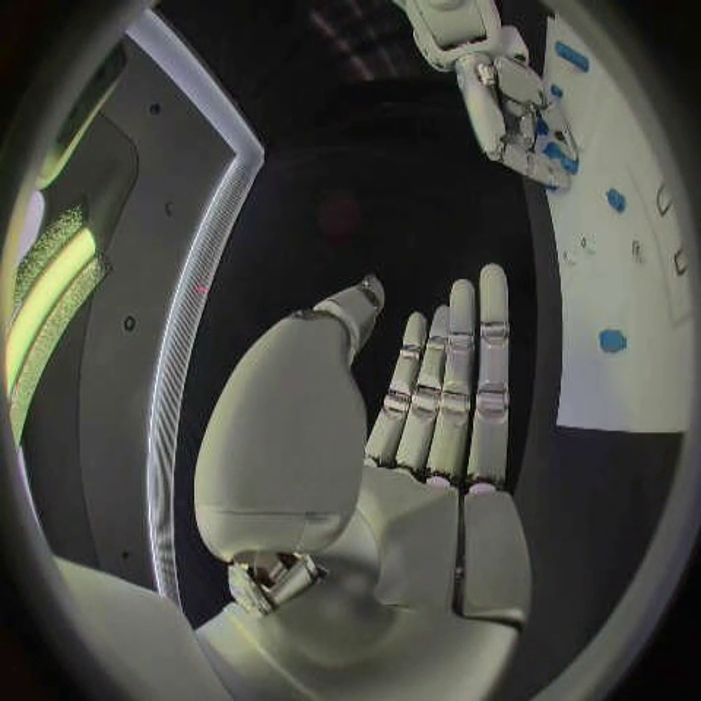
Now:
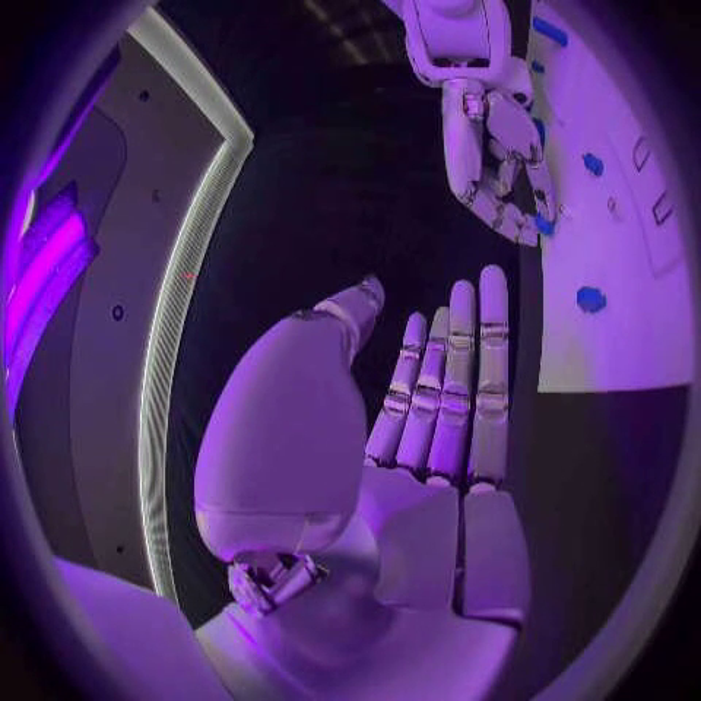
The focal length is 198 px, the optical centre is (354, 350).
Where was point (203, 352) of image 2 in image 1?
[214, 366]
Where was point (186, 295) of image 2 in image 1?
[198, 309]
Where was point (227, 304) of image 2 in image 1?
[238, 319]
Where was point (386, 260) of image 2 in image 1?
[399, 280]
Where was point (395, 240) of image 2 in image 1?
[408, 259]
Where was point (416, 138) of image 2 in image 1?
[427, 154]
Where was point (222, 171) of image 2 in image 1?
[234, 186]
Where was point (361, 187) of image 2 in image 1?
[373, 205]
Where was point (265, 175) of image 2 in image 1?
[276, 191]
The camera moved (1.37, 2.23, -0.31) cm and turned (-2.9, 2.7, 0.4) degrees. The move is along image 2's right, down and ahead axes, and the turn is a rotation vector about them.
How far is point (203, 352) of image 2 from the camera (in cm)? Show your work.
Match in image 1: (214, 366)
Lens distortion: too large to triangulate
Estimated depth ≈ 91.6 cm
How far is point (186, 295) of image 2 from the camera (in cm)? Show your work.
Match in image 1: (198, 309)
Lens distortion: too large to triangulate
Estimated depth ≈ 100.3 cm
